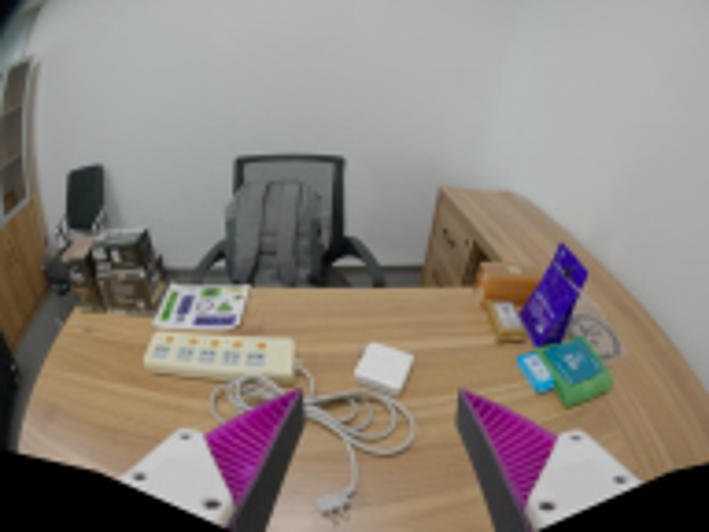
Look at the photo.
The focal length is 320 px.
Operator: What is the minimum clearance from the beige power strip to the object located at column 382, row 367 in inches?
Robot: 4
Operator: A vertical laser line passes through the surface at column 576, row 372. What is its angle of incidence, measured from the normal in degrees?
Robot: 4
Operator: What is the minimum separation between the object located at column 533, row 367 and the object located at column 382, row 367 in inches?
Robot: 8
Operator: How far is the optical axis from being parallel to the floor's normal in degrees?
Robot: 57
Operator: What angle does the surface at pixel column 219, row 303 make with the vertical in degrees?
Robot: 89
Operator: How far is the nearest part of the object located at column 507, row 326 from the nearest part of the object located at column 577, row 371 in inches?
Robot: 2
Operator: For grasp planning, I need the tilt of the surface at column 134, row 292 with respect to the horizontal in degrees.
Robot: 85
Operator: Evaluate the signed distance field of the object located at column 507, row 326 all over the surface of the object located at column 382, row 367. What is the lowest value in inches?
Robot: 7
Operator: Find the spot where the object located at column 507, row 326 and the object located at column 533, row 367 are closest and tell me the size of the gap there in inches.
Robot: 2
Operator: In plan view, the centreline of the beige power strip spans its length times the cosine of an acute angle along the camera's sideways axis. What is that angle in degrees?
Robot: 4
